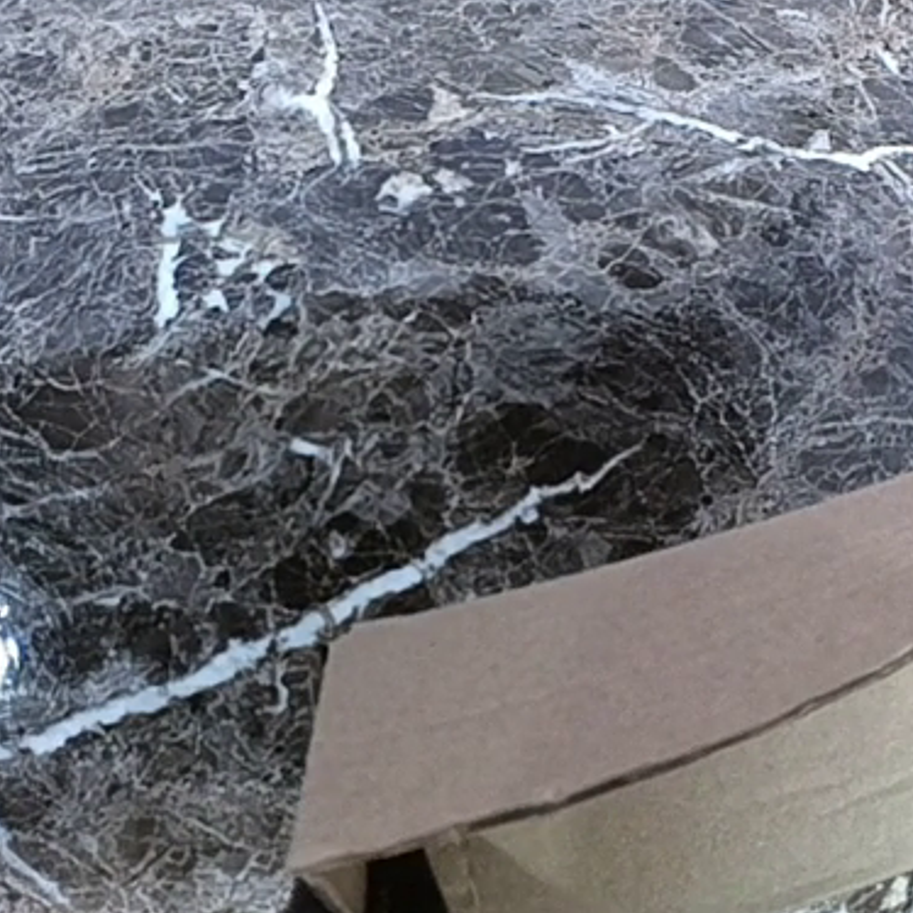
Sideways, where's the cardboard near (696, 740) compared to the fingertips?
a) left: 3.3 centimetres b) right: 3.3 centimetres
b) right: 3.3 centimetres
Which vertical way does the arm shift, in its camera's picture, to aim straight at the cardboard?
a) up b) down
a) up
